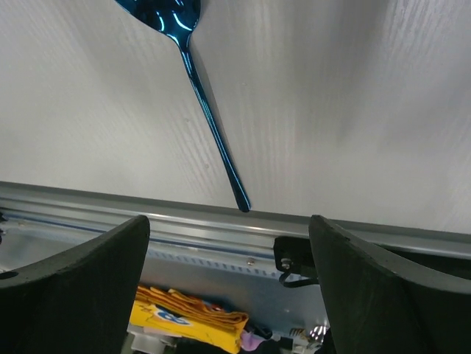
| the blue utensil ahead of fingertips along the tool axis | 55 mm |
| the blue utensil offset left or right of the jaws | Left 23 mm |
